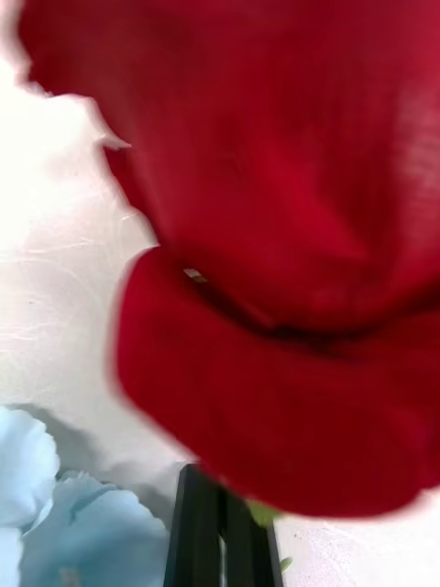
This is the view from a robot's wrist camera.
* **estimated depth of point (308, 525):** 0.105 m.
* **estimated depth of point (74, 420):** 0.097 m.
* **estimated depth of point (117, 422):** 0.098 m.
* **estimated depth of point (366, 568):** 0.106 m.
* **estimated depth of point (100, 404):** 0.097 m.
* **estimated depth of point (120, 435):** 0.098 m.
